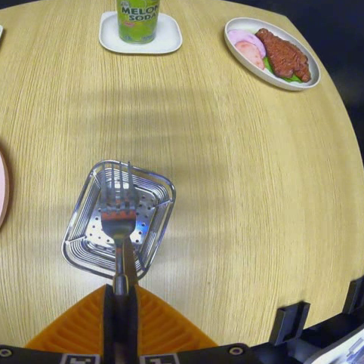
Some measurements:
The desk seen at column 236, row 210 sits 12.3 inches from the camera.
From the camera, the small white coaster seen at column 167, row 37 is more distant than the spot at column 181, row 178 by 2.0 inches.
The z-distance from the camera to the spot at column 200, row 320 is 10.7 inches.
The scene depth at the spot at column 33, row 272 is 9.7 inches.
With the spot at column 39, row 124 set to zero depth, the spot at column 283, row 178 sits at 1.9 inches.
The distance between the lens and the spot at column 65, row 83 is 12.3 inches.
The range from the camera to the spot at column 51, row 279 is 9.8 inches.
